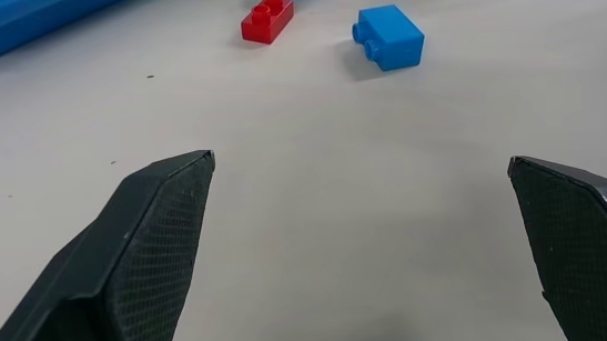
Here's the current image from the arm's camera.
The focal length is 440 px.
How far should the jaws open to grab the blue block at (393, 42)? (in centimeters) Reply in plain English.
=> About 2.7 centimetres, judging by the image.
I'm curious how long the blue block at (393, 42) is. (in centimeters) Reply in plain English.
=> Roughly 3.8 centimetres at its longest.
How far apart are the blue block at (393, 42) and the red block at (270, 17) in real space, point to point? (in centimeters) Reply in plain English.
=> Roughly 6.7 centimetres in a straight line.
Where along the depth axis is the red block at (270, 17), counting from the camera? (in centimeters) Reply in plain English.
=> 22.1 centimetres from the camera.
